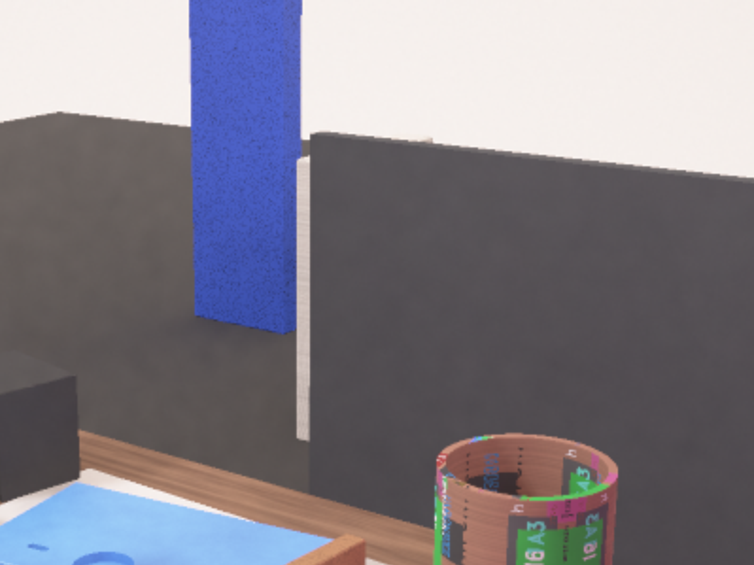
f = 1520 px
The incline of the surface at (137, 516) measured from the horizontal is 0°.
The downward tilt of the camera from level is 15°.
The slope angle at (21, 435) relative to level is 90°.
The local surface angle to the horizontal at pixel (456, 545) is 90°.
